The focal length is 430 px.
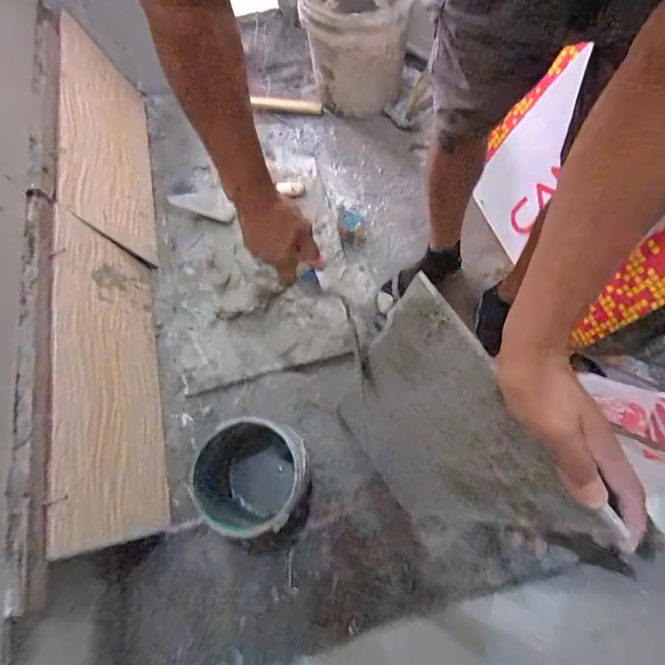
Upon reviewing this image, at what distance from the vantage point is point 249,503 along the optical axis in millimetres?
870

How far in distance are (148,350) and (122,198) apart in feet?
1.240

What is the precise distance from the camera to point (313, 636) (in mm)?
821

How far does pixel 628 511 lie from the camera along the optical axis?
31.6cm

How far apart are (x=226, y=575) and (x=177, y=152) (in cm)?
107.8

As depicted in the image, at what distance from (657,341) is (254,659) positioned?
3.283 ft

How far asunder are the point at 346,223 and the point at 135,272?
532 mm

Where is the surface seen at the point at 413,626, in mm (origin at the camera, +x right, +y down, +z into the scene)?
(149, 529, 817)

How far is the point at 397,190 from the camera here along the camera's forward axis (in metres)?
1.138

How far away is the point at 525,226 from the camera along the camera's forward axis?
3.201 feet

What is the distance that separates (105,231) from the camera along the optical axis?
93.6cm

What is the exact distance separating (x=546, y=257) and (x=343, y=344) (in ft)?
2.169

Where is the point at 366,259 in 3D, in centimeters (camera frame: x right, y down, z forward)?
(8.8, -19.2, 107.6)

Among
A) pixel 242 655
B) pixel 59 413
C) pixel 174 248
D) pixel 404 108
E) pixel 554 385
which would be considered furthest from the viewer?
pixel 404 108

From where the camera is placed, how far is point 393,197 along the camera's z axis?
1.134 m

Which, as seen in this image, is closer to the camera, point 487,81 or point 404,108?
point 487,81

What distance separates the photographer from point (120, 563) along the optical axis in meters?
0.783

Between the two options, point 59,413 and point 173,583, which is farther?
point 173,583

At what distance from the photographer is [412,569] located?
0.860 m

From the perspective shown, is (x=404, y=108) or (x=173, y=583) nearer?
(x=173, y=583)

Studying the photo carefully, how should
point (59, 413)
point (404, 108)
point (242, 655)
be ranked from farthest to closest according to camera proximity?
point (404, 108), point (242, 655), point (59, 413)

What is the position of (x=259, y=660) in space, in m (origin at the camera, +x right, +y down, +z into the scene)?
(-0.130, 0.587, 0.821)

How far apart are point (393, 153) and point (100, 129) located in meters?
0.754
